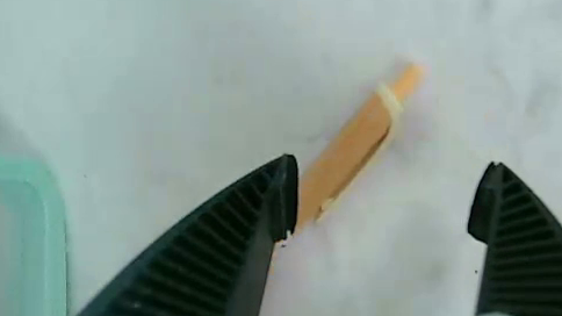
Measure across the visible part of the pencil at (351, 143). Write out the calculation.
True size ~ 1.4 cm
Edges: (338, 132), (370, 160)
Apparent size = sqrt((370 - 338)**2 + (160 - 132)**2) = 43 px
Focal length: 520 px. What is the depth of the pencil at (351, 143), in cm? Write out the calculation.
Depth = focal length * true size / apparent size = 520 * 1.4 / 43 = 16.9 cm
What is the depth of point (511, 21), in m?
0.158
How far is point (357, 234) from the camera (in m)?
0.176
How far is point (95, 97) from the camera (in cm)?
21.0
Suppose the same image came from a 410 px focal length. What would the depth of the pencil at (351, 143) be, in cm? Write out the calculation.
Depth = focal length * true size / apparent size = 410 * 1.4 / 43 = 13.3 cm
